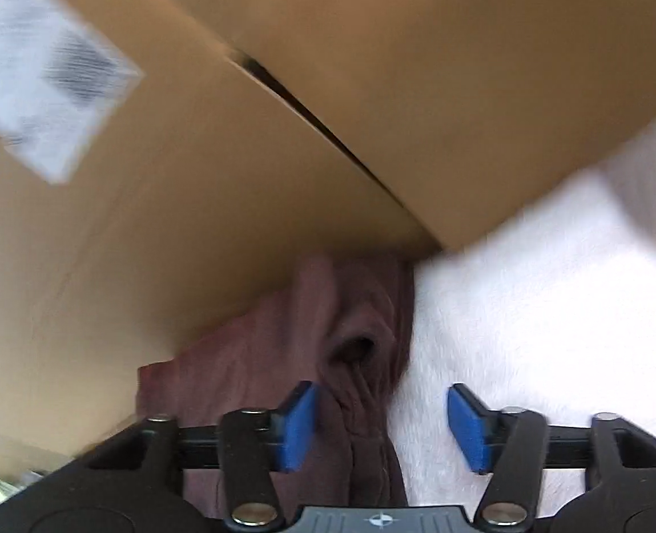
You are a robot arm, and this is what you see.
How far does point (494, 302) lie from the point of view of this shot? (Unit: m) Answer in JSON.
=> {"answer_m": 0.214}
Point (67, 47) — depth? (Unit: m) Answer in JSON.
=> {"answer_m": 0.130}
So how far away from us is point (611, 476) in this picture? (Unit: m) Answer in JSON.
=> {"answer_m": 0.054}
